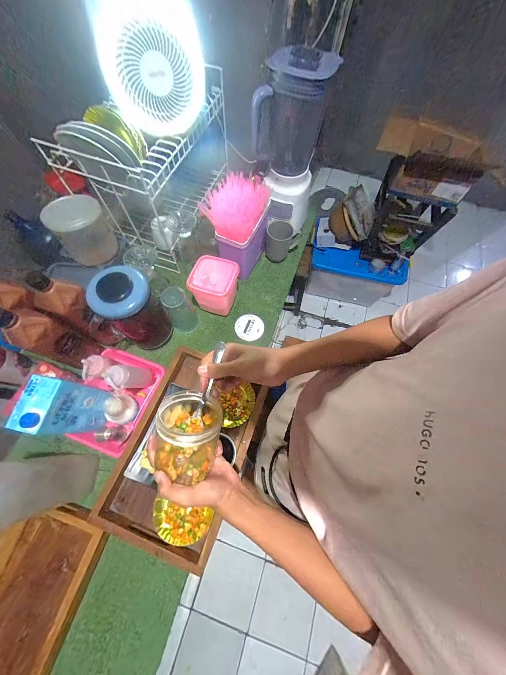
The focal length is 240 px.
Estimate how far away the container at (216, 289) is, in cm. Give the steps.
Endpoints: (221, 258), (206, 311)
Physical span ≈ 15.3 cm
Apparent span = √((221 − 206)² + (311 − 258)²) = 55 px
Depth = focal length × physical span ÷ apparent span = 240 × 15.3 ÷ 55 = 66.8 cm
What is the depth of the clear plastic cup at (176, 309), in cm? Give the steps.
Endpoints: (168, 287), (191, 332)
Physical span ≈ 13.5 cm
Apparent span = √((191 − 168)² + (332 − 287)²) = 51 px
Depth = focal length × physical span ÷ apparent span = 240 × 13.5 ÷ 51 = 63.5 cm
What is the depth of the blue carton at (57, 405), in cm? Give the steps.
Endpoints: (16, 401), (107, 420)
Physical span ≈ 18.8 cm
Apparent span = √((107 − 16)² + (420 − 401)²) = 93 px
Depth = focal length × physical span ÷ apparent span = 240 × 18.8 ÷ 93 = 48.5 cm
